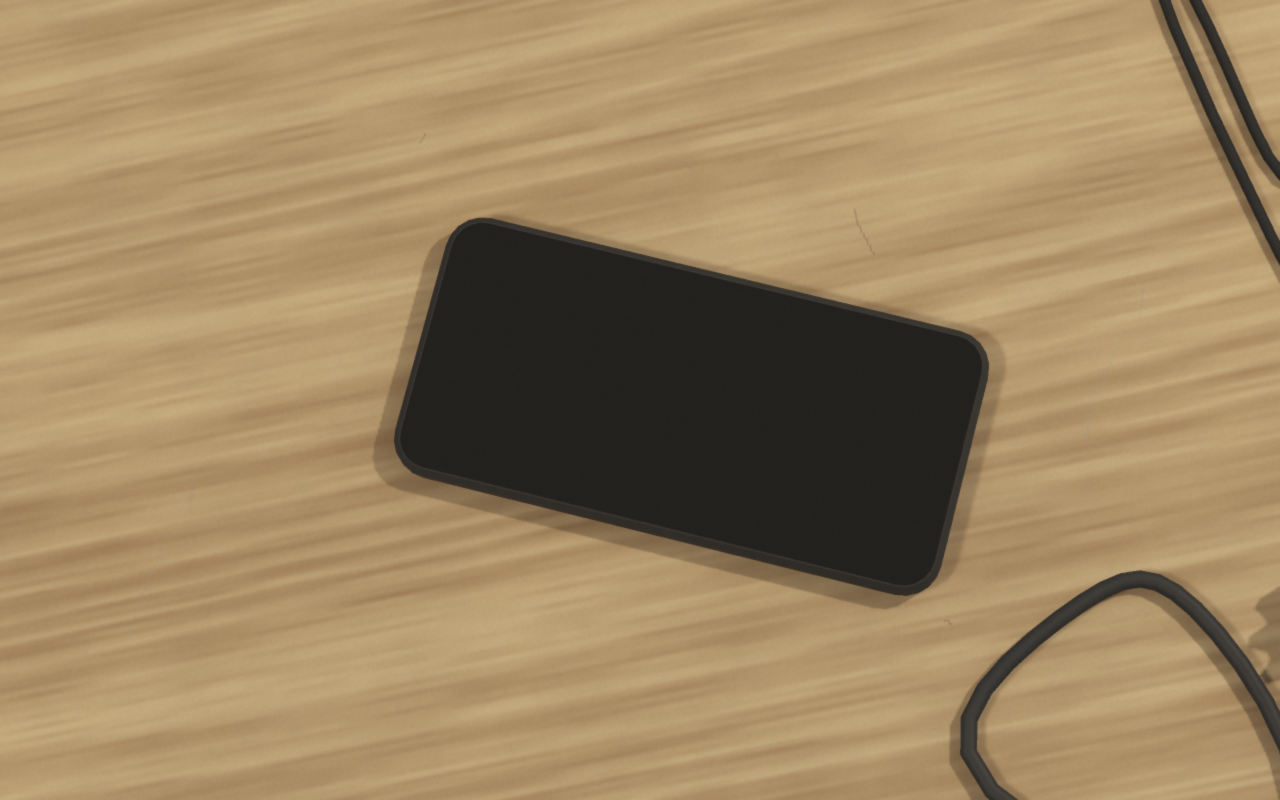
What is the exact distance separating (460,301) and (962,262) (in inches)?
5.57

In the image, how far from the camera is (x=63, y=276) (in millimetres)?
1087

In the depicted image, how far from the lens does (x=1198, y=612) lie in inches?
41.10

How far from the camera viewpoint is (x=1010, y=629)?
1.051 m

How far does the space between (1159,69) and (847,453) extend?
0.143m

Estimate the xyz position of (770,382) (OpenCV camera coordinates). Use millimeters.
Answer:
(36, -5, 1060)

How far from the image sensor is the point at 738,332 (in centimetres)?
106.3

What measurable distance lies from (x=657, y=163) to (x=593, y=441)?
0.084m

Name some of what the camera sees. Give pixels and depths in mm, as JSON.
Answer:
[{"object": "phone", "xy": [693, 405], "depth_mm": 1060}]

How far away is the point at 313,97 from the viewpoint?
1.093 metres

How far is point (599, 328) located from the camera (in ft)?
3.498

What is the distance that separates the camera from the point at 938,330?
3.478 ft

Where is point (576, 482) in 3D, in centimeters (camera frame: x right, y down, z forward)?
(-1.8, 2.3, 105.8)

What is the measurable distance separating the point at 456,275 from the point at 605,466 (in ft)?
0.227

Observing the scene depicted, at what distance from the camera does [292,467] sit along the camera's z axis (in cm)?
107.3
